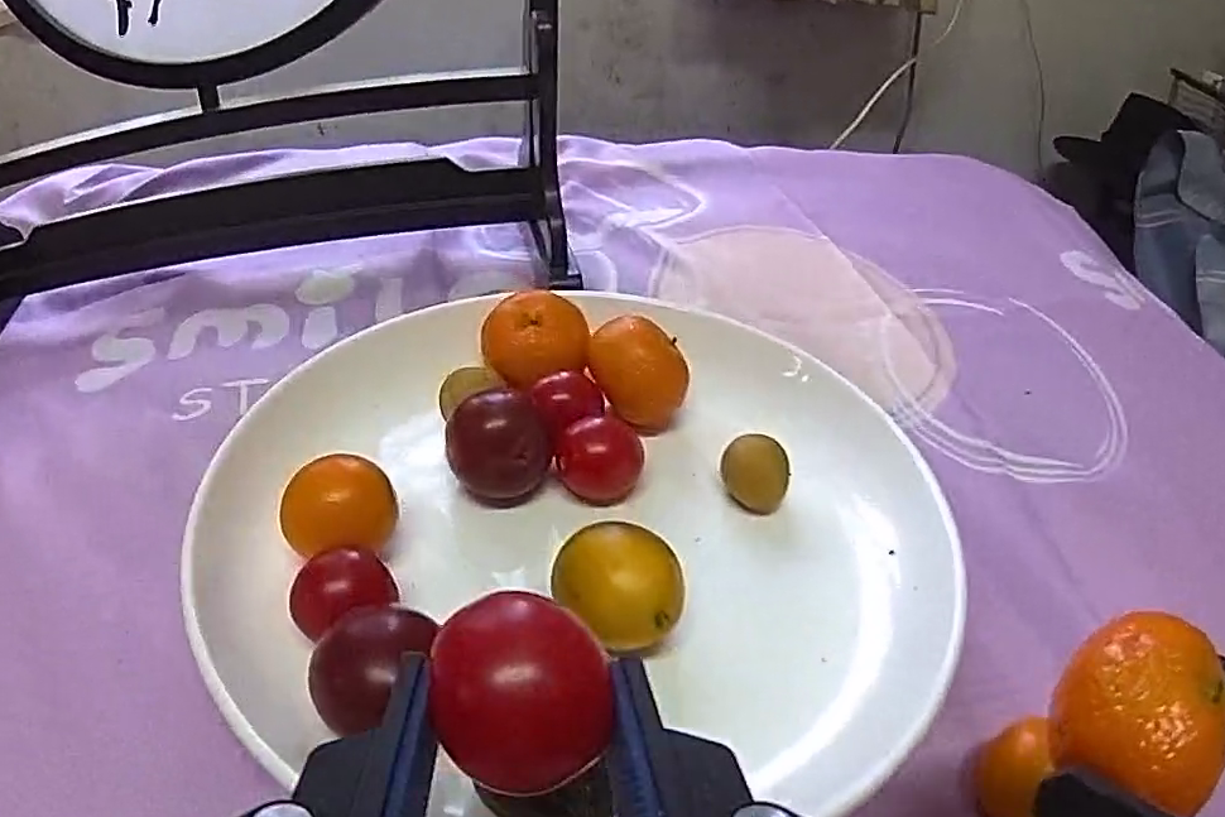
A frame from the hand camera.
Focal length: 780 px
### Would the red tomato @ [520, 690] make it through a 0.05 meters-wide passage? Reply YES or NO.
YES.

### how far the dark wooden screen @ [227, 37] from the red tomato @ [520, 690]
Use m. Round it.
Approximately 0.35 meters.

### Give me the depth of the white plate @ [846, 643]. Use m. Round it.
Approximately 0.23 meters.

